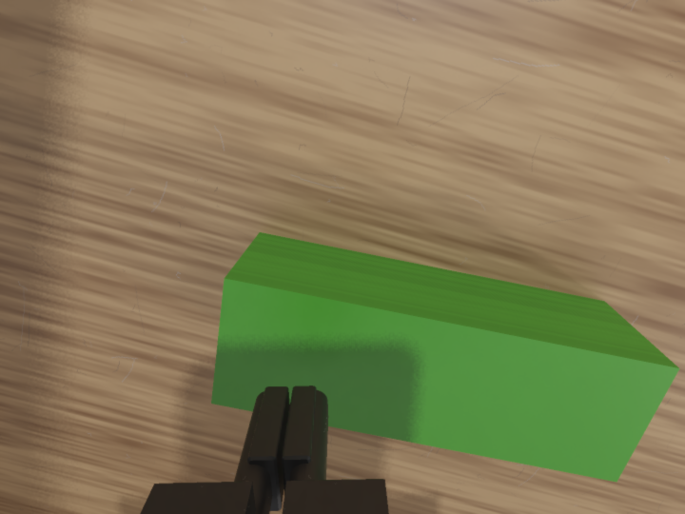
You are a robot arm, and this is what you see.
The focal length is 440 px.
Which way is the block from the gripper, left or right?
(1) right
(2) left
1
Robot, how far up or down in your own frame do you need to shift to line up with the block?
0.4 cm up.
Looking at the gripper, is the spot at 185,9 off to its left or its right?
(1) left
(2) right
1
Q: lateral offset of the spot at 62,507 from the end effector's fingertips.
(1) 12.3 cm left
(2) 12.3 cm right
1
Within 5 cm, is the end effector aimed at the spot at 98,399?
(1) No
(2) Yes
1
